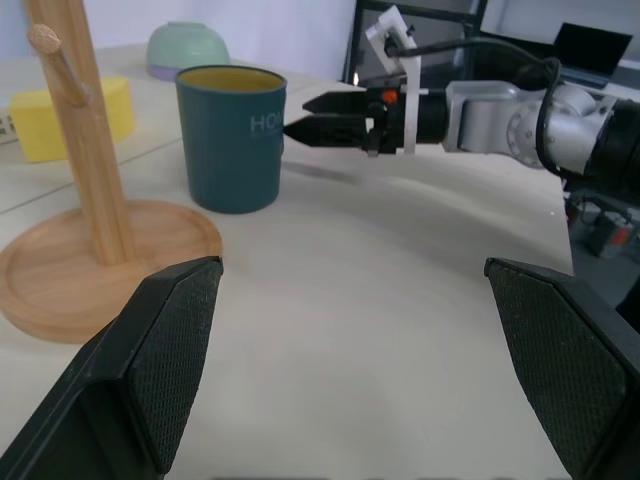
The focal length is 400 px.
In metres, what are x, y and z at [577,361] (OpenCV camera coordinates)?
(0.045, 0.021, 0.068)

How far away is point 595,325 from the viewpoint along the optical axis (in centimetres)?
6.5

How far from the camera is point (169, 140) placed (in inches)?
16.71

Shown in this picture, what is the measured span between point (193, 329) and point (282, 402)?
12.2 cm

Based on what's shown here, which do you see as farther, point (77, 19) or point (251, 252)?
point (251, 252)

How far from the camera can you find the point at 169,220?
28.4 cm

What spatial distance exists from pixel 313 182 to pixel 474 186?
0.170m

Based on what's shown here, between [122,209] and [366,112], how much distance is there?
0.215 m

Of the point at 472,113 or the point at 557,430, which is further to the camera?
the point at 472,113

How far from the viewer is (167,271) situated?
83 millimetres

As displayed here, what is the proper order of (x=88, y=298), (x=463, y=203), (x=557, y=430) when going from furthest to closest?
(x=463, y=203)
(x=88, y=298)
(x=557, y=430)

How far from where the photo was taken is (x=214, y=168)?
11.54 inches

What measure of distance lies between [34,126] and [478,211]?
0.399m

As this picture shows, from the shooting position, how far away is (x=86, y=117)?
0.614 feet

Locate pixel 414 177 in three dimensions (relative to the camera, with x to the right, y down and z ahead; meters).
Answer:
(0.098, -0.066, 0.410)

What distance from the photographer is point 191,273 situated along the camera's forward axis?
0.274ft

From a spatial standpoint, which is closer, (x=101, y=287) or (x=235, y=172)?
(x=101, y=287)

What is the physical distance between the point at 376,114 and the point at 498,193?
0.163m

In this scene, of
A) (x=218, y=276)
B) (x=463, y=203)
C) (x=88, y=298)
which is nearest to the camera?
(x=218, y=276)

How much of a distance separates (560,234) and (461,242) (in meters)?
0.105

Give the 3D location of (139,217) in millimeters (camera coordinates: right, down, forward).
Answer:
(-130, -17, 284)

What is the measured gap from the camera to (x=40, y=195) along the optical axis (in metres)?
0.310

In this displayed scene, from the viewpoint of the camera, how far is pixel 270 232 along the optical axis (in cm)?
30.5
